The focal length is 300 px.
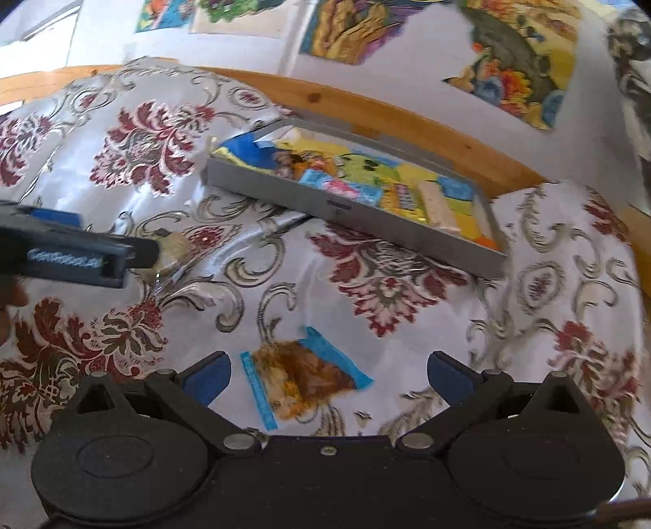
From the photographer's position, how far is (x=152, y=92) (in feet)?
1.105

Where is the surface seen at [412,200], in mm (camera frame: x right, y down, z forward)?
(99, -94, 344)

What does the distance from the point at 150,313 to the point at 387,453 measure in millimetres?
231

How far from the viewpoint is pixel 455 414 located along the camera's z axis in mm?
65

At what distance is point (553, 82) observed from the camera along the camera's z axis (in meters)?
0.378

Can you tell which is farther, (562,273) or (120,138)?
(120,138)

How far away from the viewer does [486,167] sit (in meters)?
0.453

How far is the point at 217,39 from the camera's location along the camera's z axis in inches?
19.93

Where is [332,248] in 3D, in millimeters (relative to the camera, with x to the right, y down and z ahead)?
(3, -31, 294)

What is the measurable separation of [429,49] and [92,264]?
619 mm

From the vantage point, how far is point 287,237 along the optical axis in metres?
0.292

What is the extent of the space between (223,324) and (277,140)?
13.59 inches

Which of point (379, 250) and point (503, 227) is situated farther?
point (503, 227)

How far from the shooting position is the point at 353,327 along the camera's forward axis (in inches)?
9.99

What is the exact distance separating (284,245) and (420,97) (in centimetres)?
43.5

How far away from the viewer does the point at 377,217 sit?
298 mm

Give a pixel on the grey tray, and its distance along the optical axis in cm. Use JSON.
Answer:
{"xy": [341, 206], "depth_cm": 30.1}

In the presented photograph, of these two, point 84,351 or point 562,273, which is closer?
point 84,351
